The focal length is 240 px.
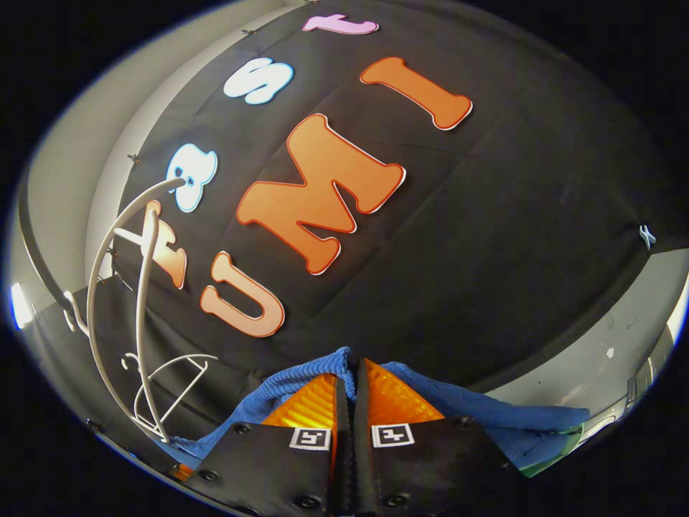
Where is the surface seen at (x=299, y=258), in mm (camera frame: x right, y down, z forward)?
(-113, -1, 568)

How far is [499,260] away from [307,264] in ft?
1.699

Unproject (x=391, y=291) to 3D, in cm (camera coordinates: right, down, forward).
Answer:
(12.3, 9.9, 58.6)

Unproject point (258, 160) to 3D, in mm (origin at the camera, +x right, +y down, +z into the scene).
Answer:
(-221, -288, 514)

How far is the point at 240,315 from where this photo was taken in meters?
0.672

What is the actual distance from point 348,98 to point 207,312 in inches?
33.82

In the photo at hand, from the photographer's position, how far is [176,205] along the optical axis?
60.2 centimetres

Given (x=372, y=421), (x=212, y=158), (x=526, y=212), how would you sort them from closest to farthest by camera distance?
(x=372, y=421) → (x=526, y=212) → (x=212, y=158)

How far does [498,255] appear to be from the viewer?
0.518 meters

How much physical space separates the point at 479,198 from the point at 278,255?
0.528 metres

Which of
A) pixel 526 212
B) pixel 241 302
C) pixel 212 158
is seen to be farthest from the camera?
pixel 241 302

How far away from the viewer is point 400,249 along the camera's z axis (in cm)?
53.5

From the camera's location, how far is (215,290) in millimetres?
649

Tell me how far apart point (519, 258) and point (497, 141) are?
371mm

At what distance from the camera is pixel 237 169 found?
532mm

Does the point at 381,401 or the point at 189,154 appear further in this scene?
the point at 189,154

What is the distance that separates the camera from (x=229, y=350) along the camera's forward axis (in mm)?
732

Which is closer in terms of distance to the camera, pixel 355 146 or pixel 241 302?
pixel 355 146

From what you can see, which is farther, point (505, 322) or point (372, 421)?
point (505, 322)

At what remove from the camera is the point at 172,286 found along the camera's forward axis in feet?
2.186

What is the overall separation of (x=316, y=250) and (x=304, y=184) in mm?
183

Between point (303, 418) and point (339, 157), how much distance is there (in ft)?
1.728

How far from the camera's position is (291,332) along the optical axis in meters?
0.683
